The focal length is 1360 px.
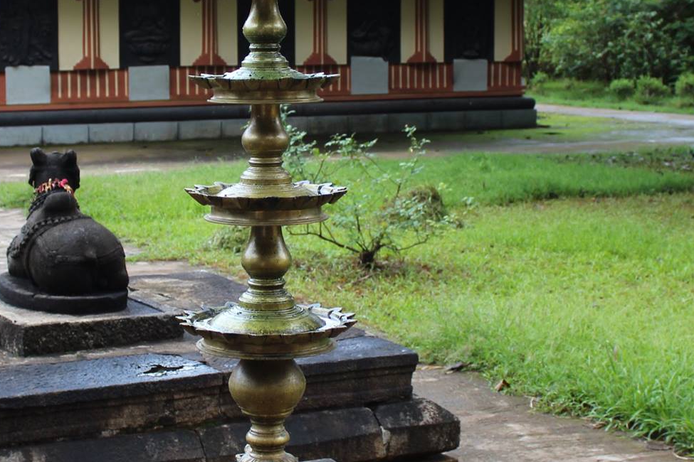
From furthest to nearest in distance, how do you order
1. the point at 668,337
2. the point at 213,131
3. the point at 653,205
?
the point at 213,131, the point at 653,205, the point at 668,337

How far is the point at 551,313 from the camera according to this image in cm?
744

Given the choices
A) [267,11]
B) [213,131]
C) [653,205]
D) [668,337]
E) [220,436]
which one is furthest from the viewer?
[213,131]

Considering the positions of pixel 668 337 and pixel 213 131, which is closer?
pixel 668 337

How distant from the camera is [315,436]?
4.62 meters

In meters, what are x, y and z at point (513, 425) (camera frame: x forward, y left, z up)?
(5.80, -0.69, -0.81)

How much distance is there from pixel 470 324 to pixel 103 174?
8397mm

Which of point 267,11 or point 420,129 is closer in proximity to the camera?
point 267,11

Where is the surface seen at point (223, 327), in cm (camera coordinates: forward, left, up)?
(301, 27, -21)

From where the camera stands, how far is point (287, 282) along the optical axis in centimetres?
844

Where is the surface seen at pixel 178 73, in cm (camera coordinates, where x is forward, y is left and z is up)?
(1933, 242, 226)

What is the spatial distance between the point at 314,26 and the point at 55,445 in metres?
16.1

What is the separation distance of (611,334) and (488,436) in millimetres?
1397

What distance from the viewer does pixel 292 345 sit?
9.83 feet

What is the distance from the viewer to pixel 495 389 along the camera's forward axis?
20.7ft

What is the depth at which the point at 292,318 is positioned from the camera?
3.03m

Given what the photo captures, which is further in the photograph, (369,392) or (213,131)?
(213,131)

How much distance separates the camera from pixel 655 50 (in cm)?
2795

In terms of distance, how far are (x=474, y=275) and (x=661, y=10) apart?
2097 centimetres

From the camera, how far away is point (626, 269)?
29.0ft

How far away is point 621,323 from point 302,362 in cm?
289

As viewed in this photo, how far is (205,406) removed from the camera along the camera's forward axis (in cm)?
455

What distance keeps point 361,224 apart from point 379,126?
10.3 metres
